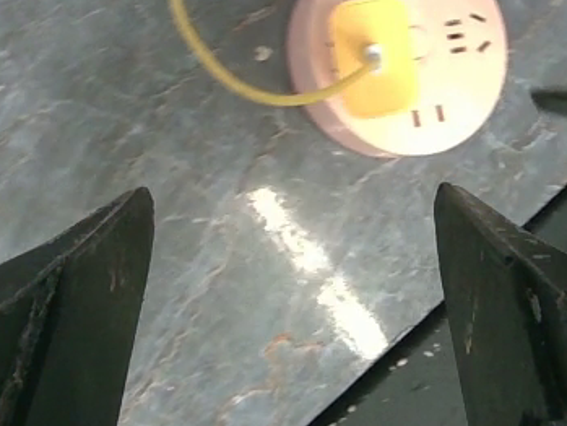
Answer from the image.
If the yellow plug near (367, 25) is moved to line up with the still gripper, must that move be to the right? Return a boolean.
false
Would the fingertips move past the yellow plug near (367, 25) with the gripper advancing 4.2cm? Return a boolean.
false
